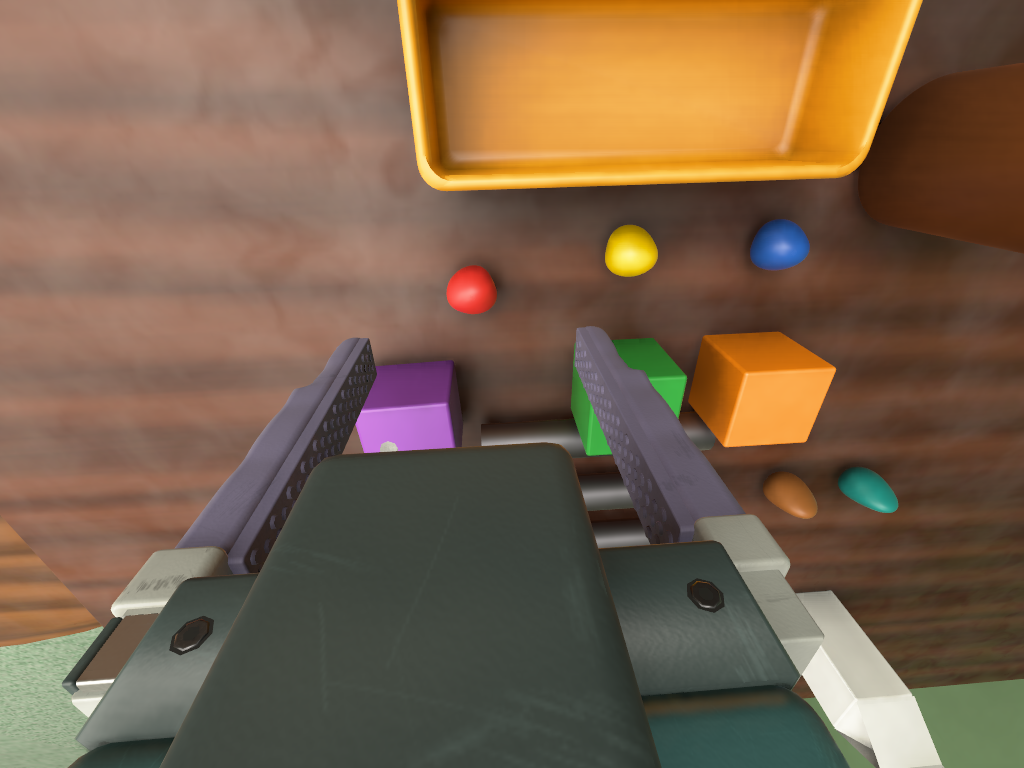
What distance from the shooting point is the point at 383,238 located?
0.714 ft

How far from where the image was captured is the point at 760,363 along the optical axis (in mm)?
223

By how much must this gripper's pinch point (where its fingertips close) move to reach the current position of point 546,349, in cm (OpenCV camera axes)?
(3.6, -0.8, 8.9)

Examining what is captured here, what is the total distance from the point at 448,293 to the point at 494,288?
24mm

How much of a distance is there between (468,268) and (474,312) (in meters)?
0.02

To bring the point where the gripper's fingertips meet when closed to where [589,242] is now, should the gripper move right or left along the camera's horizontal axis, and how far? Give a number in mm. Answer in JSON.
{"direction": "right", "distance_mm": 57}

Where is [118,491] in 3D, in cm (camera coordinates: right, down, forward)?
(-27.5, 7.5, 29.0)

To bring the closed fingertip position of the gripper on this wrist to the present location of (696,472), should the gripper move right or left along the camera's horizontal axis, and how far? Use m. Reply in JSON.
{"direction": "right", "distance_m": 0.055}

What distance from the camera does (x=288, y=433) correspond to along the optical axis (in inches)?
4.20

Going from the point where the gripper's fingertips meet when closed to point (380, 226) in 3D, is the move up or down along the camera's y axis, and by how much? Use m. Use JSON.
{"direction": "up", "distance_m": 0.068}

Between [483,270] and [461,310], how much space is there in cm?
2.4

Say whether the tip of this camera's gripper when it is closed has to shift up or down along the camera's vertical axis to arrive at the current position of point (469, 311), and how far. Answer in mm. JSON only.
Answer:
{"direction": "up", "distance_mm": 25}

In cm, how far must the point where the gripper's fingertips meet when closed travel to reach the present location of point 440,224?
8.8

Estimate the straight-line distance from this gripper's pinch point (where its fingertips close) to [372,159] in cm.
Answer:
11.3

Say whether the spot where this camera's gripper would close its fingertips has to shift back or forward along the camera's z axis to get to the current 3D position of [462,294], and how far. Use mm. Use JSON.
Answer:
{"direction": "forward", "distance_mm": 43}

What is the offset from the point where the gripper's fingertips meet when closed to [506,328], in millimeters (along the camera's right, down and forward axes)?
(11, -20, 80)

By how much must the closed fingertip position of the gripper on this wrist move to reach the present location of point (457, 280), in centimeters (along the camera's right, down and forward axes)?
(-1.3, -4.0, 4.5)

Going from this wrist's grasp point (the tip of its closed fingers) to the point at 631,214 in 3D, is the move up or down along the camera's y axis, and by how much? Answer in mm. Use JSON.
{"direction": "up", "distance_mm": 76}

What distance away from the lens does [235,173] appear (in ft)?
0.65

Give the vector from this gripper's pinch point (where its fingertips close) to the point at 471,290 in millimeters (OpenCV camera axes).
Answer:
(-6, -34, 42)
